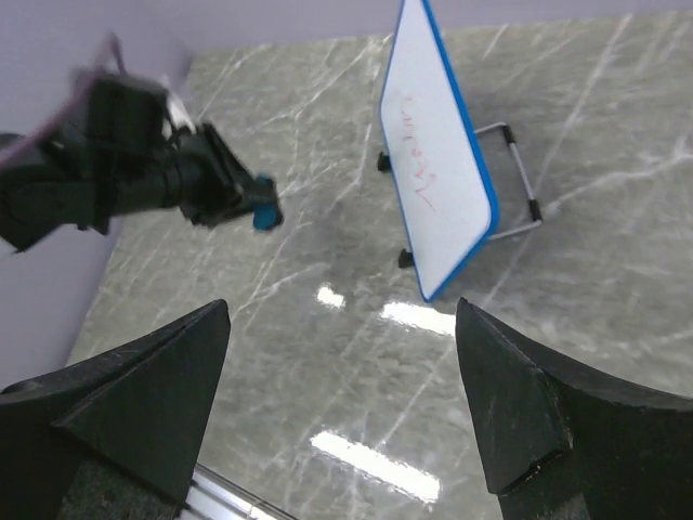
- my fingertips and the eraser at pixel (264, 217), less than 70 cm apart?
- yes
